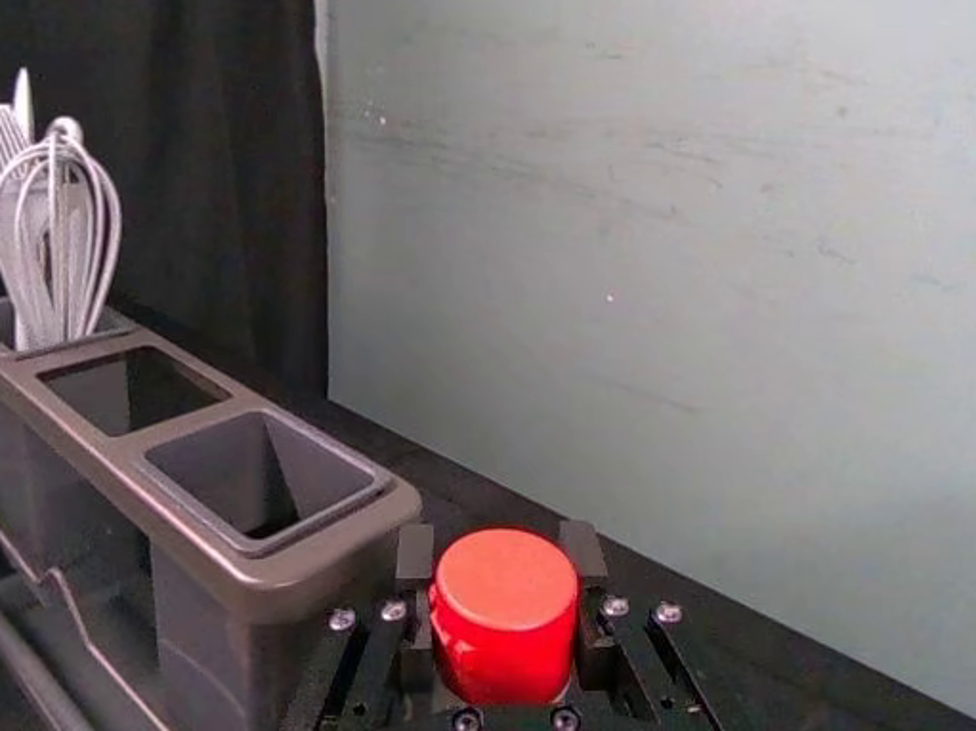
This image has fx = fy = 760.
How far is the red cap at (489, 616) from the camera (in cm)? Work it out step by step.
Real span ≈ 2.6 cm
Edge pixels: (430, 616), (577, 616)
Span in the image = 577 − 430 = 147 px
Distance = focal length × real span / span in the image = 760 × 2.6 / 147 = 13.4 cm
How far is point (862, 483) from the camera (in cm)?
65.0
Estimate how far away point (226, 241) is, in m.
0.98
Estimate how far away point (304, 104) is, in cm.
93.4
